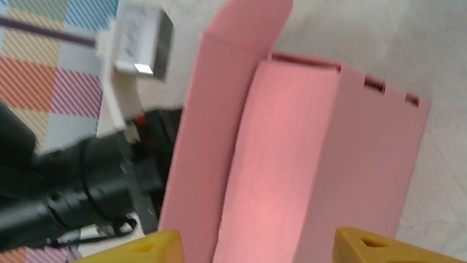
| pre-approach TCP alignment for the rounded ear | 2 millimeters to the left; 52 millimeters up |
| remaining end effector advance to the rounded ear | 71 millimeters |
